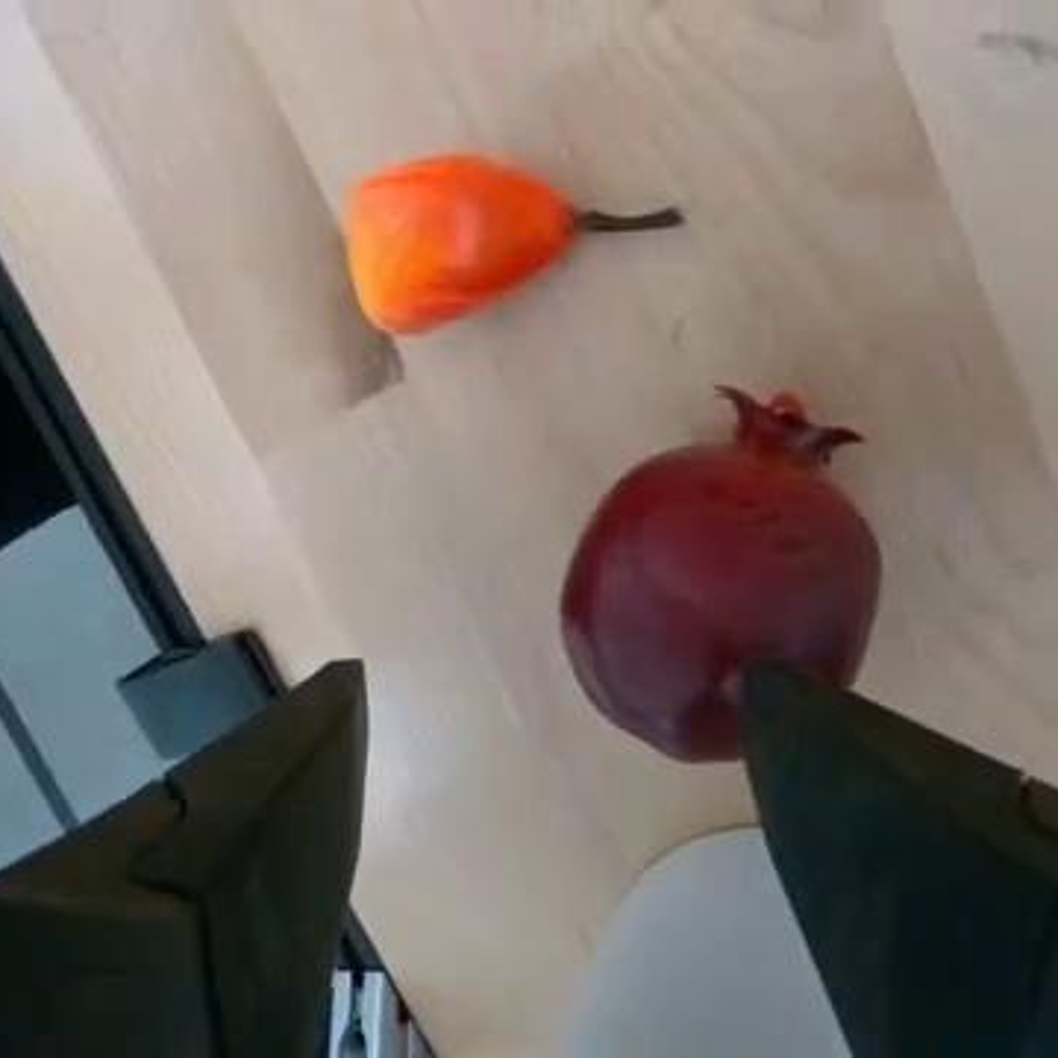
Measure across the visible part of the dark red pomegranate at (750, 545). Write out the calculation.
Real size ≈ 5.4 cm
Opposite edges: (641, 740), (820, 423)
Size in pixels = √((820 - 641)² + (740 - 423)²) = 364 px
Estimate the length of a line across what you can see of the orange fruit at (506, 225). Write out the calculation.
Real size ≈ 2.0 cm
Opposite edges: (477, 157), (530, 281)
Size in pixels = √((530 - 477)² + (281 - 157)²) = 135 px
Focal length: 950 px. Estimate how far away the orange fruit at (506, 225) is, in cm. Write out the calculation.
Depth = focal length · real size / size in pixels = 950 · 2.0 / 135 = 14.1 cm
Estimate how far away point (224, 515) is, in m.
0.216
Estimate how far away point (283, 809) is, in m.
0.072
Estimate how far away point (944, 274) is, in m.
0.128
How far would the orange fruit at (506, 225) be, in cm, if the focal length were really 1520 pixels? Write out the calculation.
Depth = focal length · real size / size in pixels = 1520 · 2.0 / 135 = 22.5 cm
